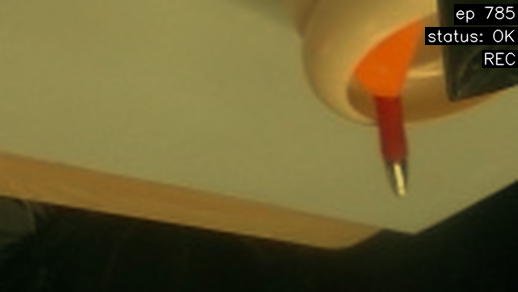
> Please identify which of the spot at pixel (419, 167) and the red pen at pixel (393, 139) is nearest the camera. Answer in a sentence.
That would be the red pen at pixel (393, 139).
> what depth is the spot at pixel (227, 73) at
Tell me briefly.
Roughly 403 mm from the viewpoint.
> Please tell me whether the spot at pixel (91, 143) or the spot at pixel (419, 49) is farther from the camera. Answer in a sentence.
My answer is the spot at pixel (91, 143).
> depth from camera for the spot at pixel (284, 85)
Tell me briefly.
About 427 mm from the camera.
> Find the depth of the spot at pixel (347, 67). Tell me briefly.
Roughly 248 mm.
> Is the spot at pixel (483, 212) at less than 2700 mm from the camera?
yep
